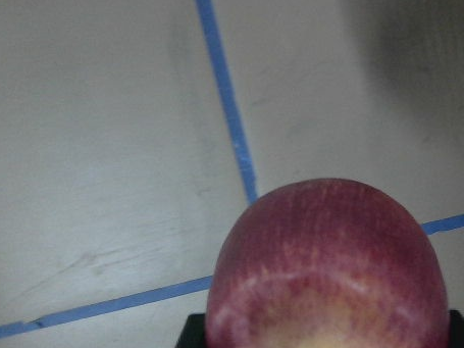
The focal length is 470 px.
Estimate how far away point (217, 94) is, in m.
0.31
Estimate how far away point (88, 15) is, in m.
0.29
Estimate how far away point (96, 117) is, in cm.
30.7
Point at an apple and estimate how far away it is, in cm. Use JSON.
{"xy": [328, 314], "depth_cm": 12.1}
